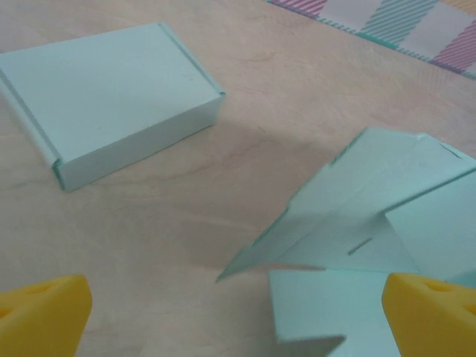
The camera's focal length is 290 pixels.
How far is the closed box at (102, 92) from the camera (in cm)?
24.4
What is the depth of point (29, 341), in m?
0.068
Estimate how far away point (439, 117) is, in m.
0.460
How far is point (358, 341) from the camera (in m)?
0.168
